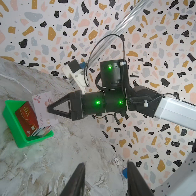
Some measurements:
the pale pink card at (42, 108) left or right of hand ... Left
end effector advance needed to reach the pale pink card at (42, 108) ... 244 millimeters
